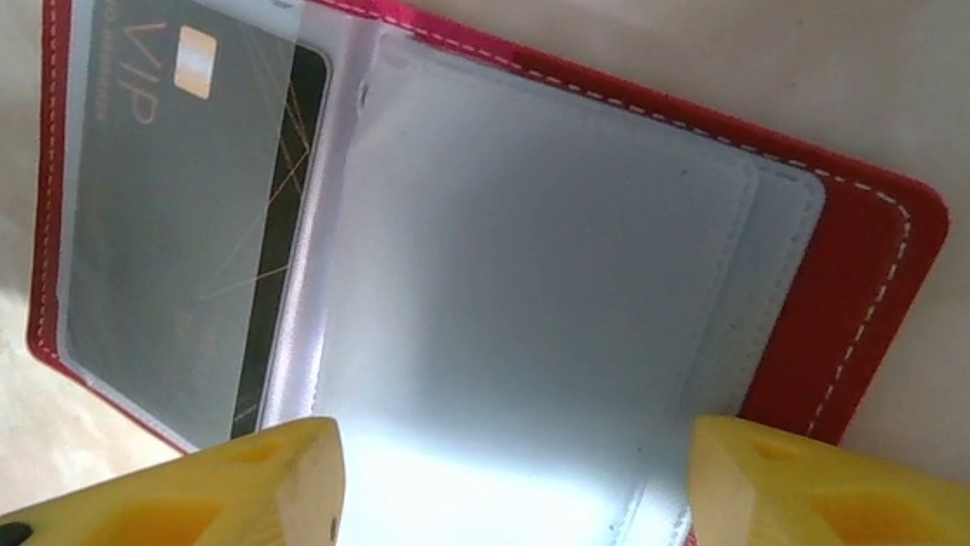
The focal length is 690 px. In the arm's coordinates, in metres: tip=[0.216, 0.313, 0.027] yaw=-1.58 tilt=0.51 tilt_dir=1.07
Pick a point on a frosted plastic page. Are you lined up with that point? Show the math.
Frosted plastic page: pixel (536, 244)
Going straight down, the gripper lands at: (555, 402)
Error right in the picture: about -0.003 m
Error up in the picture: about 0.025 m
Picture right, in the arm's axes = (cos(yaw), sin(yaw)) = (cos(-1.58), sin(-1.58)) = (-0.009, -1.000)
Picture up, in the arm's axes = (-sin(yaw), cos(yaw)) = (1.000, -0.009)
Move = error right * picture right + error up * picture up = -0.003 * (-0.009, -1.000) + 0.025 * (1.000, -0.009) = (0.025, 0.003) m
Goal = tip + move = (0.216, 0.313) + (0.025, 0.003) = (0.241, 0.316) m
Length of the move = sqrt(0.025^2 + 0.003^2) = 0.025 m
Lined up (within 0.02 m)? 0.025 >= 0.02, so no
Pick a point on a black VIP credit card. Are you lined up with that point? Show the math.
Black VIP credit card: pixel (204, 101)
Going straight down, the gripper lands at: (555, 402)
Error right in the picture: about -0.068 m
Error up in the picture: about 0.043 m
Picture right, in the arm's axes = (cos(yaw), sin(yaw)) = (cos(-1.58), sin(-1.58)) = (-0.009, -1.000)
Picture up, in the arm's axes = (-sin(yaw), cos(yaw)) = (1.000, -0.009)
Move = error right * picture right + error up * picture up = -0.068 * (-0.009, -1.000) + 0.043 * (1.000, -0.009) = (0.044, 0.068) m
Goal = tip + move = (0.216, 0.313) + (0.044, 0.068) = (0.260, 0.381) m
Length of the move = sqrt(0.044^2 + 0.068^2) = 0.081 m
Lined up (within 0.02 m)? 0.081 >= 0.02, so no
